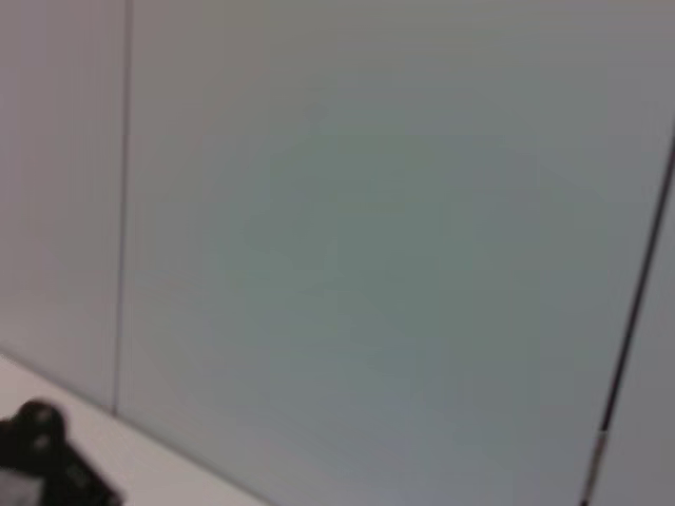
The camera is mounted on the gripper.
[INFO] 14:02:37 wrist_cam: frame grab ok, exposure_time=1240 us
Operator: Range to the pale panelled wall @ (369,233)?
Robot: Approx. 441 mm
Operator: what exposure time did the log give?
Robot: The logged exposure time was 1240 us.
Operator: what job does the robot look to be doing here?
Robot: Can't tell, no task is evident from this frame.
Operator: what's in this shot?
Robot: A blurry, tilted view of plain greyish panels with dark seams between them, a pale strip along the lower left and part of a dark object in the corner.
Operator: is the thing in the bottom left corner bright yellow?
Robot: No, the thing in the bottom left corner is mostly black.
